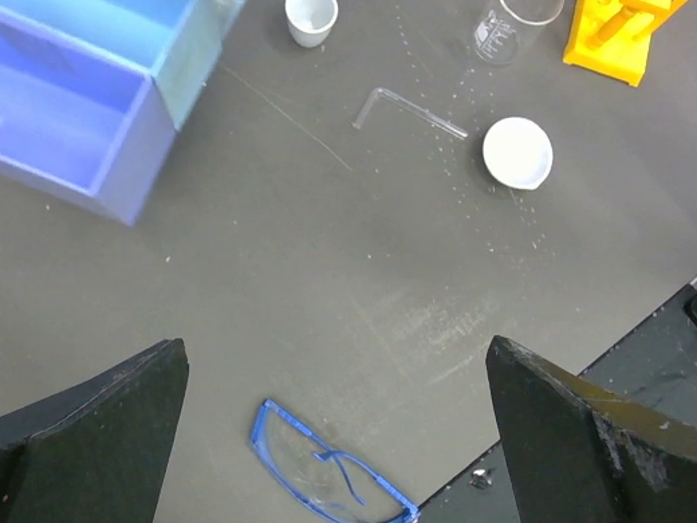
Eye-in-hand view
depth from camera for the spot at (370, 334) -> about 44.2 centimetres
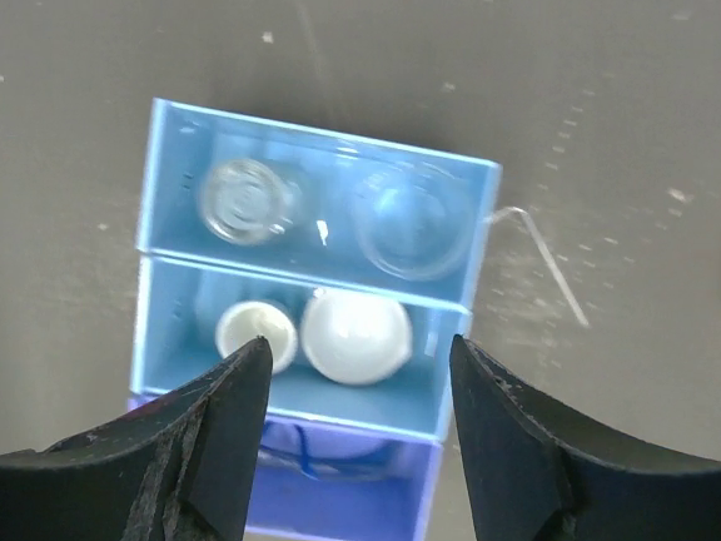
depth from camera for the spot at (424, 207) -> about 30.9 centimetres
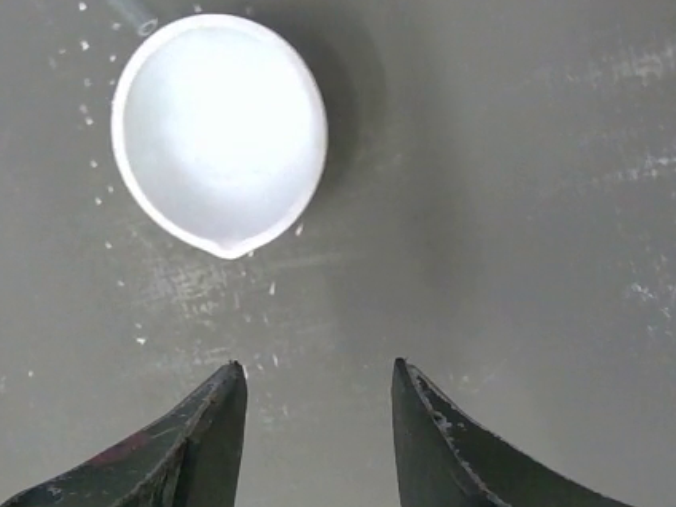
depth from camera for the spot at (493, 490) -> about 7.6 centimetres
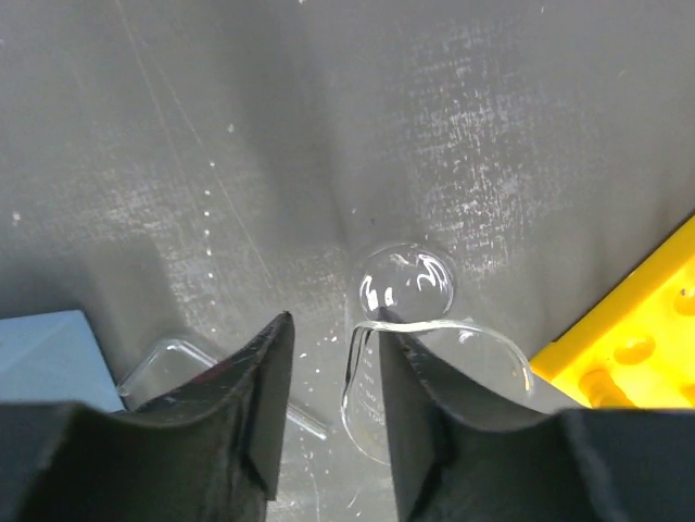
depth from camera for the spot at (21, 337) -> about 17.2 centimetres
